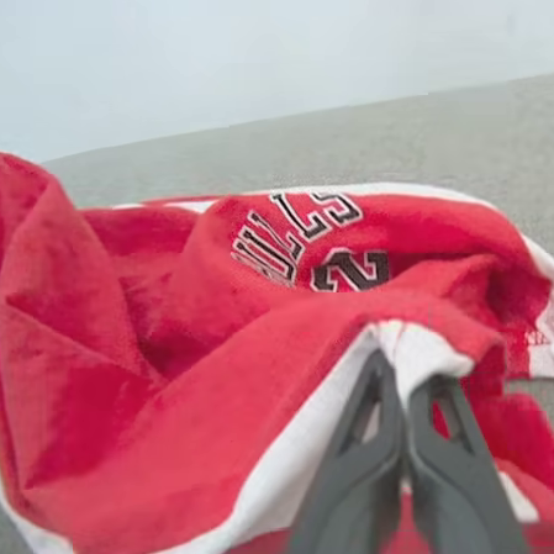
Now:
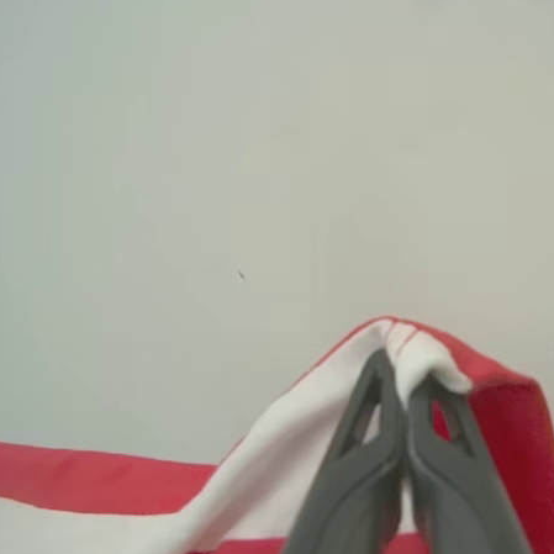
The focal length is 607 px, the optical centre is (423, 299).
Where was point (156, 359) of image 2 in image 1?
out of view
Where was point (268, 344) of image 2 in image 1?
out of view
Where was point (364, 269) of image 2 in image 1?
out of view
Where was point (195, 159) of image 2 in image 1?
out of view
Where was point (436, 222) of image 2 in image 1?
out of view
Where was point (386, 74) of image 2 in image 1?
out of view
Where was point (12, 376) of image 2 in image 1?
out of view
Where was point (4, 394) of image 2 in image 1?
out of view
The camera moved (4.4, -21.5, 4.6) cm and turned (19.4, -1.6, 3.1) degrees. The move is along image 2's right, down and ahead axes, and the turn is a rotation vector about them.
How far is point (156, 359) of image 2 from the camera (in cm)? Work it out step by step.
In image 1: out of view, so can't triangulate
Estimated depth ~ 67.2 cm
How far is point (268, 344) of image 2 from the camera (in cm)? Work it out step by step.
In image 1: out of view, so can't triangulate
Estimated depth ~ 61.9 cm
